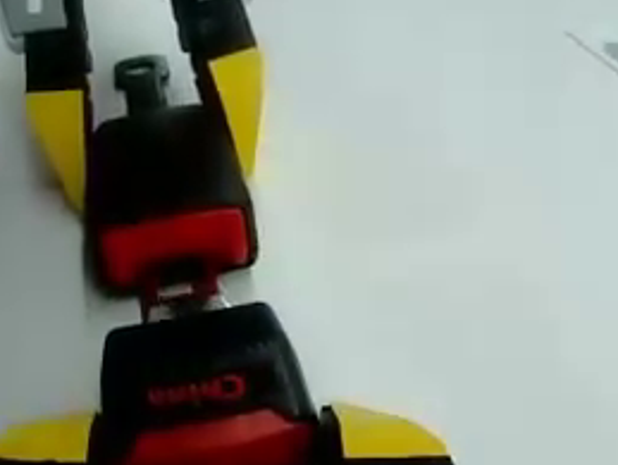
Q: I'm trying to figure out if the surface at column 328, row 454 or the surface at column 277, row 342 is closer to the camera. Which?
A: the surface at column 328, row 454
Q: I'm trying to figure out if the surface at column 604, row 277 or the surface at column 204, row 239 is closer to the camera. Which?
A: the surface at column 204, row 239
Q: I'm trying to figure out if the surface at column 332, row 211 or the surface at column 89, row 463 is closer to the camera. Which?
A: the surface at column 89, row 463
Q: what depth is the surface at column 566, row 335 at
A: 0.152 metres
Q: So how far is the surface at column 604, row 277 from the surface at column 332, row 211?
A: 0.110 metres
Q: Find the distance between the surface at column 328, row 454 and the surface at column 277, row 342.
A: 0.035 metres
